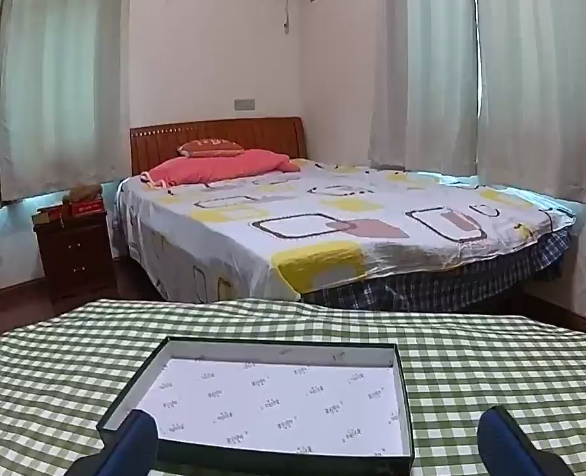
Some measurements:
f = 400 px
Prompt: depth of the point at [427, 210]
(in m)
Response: Around 1.293 metres.

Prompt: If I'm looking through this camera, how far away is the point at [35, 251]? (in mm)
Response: Around 2268 millimetres.

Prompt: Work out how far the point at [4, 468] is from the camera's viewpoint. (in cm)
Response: That's 31.2 centimetres.

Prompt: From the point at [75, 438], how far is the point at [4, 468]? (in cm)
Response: Just about 10.6 centimetres.

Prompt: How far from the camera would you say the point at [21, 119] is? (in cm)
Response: The camera is 200.1 centimetres from the point at [21, 119].

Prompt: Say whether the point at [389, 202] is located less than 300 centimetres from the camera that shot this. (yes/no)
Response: Yes

